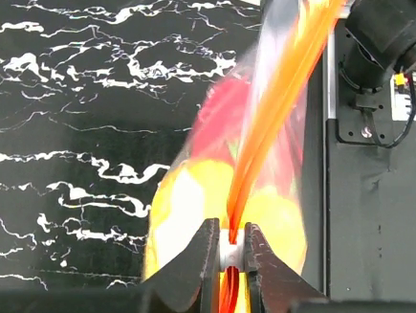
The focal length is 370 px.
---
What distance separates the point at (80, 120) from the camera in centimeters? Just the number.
47.1

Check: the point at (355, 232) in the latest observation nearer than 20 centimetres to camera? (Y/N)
N

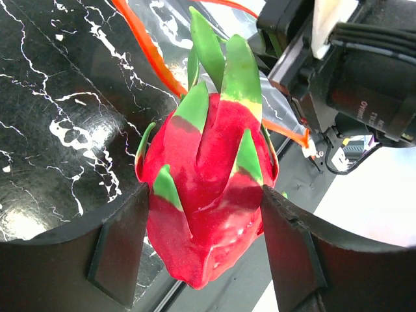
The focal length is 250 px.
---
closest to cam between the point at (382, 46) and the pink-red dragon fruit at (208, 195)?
point at (382, 46)

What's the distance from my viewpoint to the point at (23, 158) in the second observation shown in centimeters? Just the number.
23.7

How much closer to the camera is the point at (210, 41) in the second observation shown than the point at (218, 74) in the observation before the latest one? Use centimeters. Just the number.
32.1

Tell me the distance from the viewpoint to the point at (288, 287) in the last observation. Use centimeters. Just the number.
9.5

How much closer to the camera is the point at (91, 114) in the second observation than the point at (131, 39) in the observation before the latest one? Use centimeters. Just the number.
24.2

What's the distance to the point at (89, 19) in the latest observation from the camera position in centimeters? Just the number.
26.0

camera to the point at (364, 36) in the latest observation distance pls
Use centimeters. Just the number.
10.3

